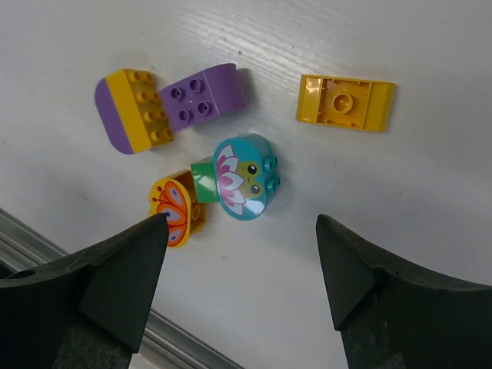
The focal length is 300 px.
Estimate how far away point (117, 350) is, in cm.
9.6
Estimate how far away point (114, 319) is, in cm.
9.4
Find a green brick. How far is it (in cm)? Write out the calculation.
Pixel: (202, 169)
Edge pixels: (200, 160), (208, 202)
Span in the image = sqrt((208 - 200)^2 + (202 - 160)^2) = 43 px
Real span: about 3.3 cm
Depth = focal length * real span / span in the image = 300 * 3.3 / 43 = 23.0 cm
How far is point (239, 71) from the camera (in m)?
0.231
